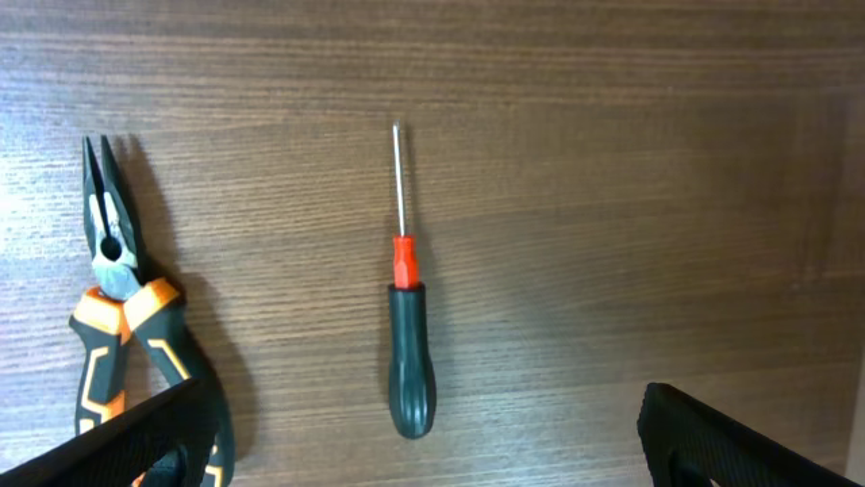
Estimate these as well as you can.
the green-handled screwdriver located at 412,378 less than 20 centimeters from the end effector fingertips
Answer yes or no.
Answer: Yes
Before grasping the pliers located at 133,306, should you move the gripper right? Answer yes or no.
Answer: No
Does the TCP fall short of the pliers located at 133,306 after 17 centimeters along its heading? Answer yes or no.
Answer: No
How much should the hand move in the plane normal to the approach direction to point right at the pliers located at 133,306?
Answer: 12.3 centimeters to the left, 2.8 centimeters down
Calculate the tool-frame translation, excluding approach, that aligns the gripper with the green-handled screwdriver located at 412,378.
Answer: 0.8 centimeters to the left, 7.2 centimeters down
